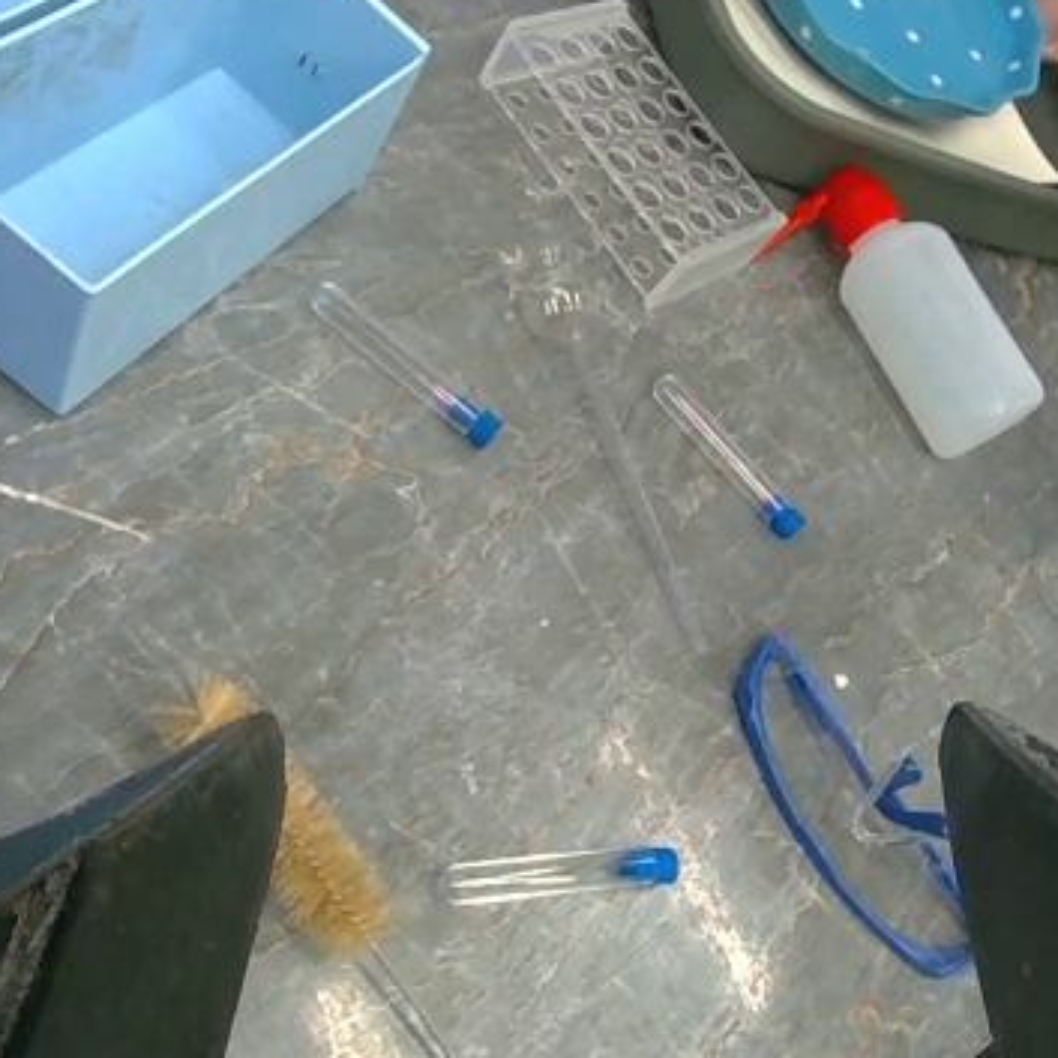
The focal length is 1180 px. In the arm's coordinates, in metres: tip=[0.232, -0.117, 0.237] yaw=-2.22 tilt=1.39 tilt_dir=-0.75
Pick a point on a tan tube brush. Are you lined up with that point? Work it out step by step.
Tan tube brush: at (328, 885)
Spot straight below the gripper: (241, 989)
Error right in the picture: about 0.018 m
Error up in the picture: about 0.028 m
Picture right, in the arm's axes = (cos(yaw), sin(yaw)) = (cos(-2.22), sin(-2.22)) = (-0.605, -0.797)
Picture up, in the arm's axes = (-sin(yaw), cos(yaw)) = (0.797, -0.605)
Move = error right * picture right + error up * picture up = 0.018 * (-0.605, -0.797) + 0.028 * (0.797, -0.605) = (0.011, -0.031) m
New position = tip + move = (0.232, -0.117) + (0.011, -0.031) = (0.243, -0.148) m
Length of the move = sqrt(0.011^2 + (-0.031)^2) = 0.033 m
Lined up (within 0.02 m)? 0.033 >= 0.02, so no
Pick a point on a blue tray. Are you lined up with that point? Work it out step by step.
Blue tray: at (109, 160)
Spot straight below the gripper: (241, 989)
Error right in the picture: about -0.087 m
Error up in the picture: about 0.272 m
Picture right, in the arm's axes = (cos(yaw), sin(yaw)) = (cos(-2.22), sin(-2.22)) = (-0.605, -0.797)
Picture up, in the arm's axes = (-sin(yaw), cos(yaw)) = (0.797, -0.605)
Move = error right * picture right + error up * picture up = -0.087 * (-0.605, -0.797) + 0.272 * (0.797, -0.605) = (0.269, -0.095) m
New position = tip + move = (0.232, -0.117) + (0.269, -0.095) = (0.501, -0.212) m
Length of the move = sqrt(0.269^2 + (-0.095)^2) = 0.285 m
Lined up (within 0.02 m)? 0.285 >= 0.02, so no
